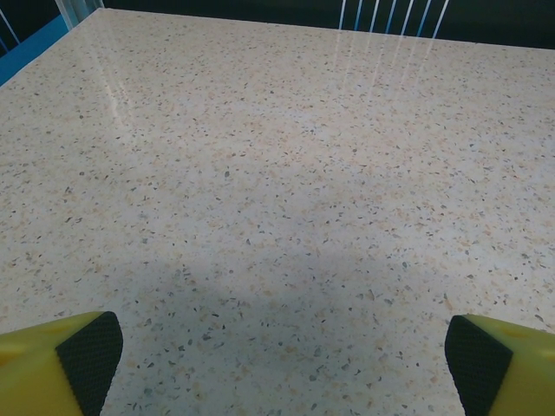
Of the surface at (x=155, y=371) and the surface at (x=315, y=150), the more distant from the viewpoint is the surface at (x=315, y=150).
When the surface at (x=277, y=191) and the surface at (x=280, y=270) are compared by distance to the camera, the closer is the surface at (x=280, y=270).
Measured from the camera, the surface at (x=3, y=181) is 22.7 cm away.
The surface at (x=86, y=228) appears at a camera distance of 20.4 cm.
